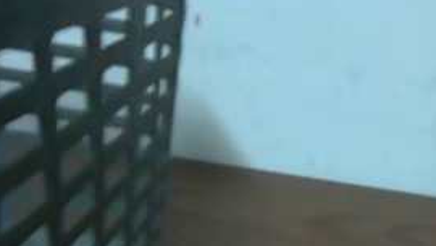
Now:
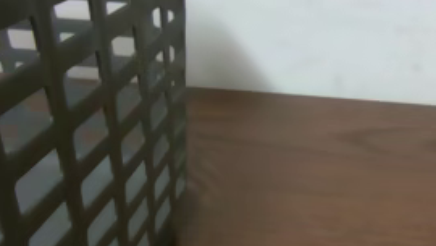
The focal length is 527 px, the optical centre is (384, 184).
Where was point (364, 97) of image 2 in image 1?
[334, 179]
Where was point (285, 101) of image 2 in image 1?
[258, 177]
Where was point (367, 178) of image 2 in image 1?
out of view
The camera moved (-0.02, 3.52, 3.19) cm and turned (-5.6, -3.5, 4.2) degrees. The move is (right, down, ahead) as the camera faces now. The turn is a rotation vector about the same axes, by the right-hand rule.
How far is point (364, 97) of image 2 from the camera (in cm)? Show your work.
Same point in image 1: (334, 179)
Lens distortion: small
Corrected for the turn = (334, 179) rotated by (5.6, 3.5, -4.2) degrees = (364, 130)
Parallax in y = 130 - 97 = 33 px
Pixels from centre = 130 - 184 = -54 px
Depth = (focal length * move down - pixels from centre * move ahead) / parallax = (527 * 3.52 - (-54) * 3.19) / 33 = (1855.04 - (-172.26)) / 33 = 2027.3 / 33 = 61.4 cm
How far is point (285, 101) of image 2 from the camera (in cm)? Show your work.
Same point in image 1: (258, 177)
Lens distortion: small
Corrected for the turn = (258, 177) rotated by (5.6, 3.5, -4.2) degrees = (289, 134)
Parallax in y = 134 - 101 = 33 px
Pixels from centre = 134 - 184 = -50 px
Depth = (focal length * move down - pixels from centre * move ahead) / parallax = (527 * 3.52 - (-50) * 3.19) / 33 = (1855.04 - (-159.5)) / 33 = 2014.54 / 33 = 61.0 cm
